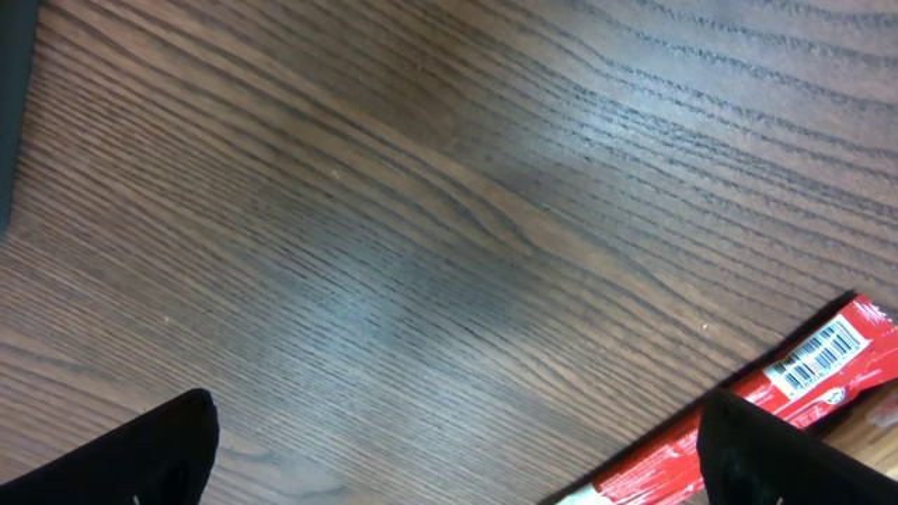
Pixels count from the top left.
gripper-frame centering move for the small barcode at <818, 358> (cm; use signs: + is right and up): +13.6, -3.5
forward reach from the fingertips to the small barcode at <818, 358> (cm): 6.1
